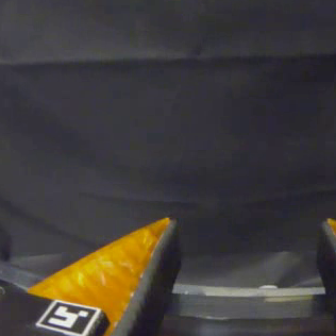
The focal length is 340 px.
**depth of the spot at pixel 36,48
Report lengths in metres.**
0.408 metres.

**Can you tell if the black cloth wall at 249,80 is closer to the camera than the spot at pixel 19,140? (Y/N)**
Y.

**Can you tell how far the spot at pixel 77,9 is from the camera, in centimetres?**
35.8 centimetres.

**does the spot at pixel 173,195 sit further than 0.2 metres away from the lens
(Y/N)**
Y.

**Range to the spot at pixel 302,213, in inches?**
24.6 inches.

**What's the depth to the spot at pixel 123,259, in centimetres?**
12.9 centimetres.

